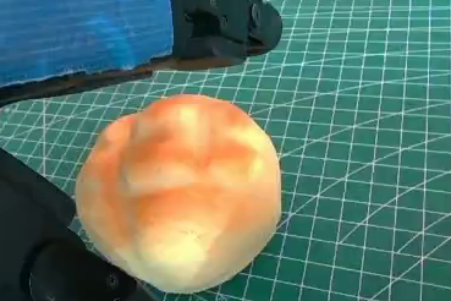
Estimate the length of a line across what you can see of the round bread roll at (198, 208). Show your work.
True span ≈ 7.4 cm
Endpoints: (113, 123), (252, 261)
Apparent span = √((252 - 113)² + (261 - 123)²) = 196 px
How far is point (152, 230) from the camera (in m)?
0.155
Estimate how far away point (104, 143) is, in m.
0.185
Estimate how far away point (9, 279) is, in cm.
8.5
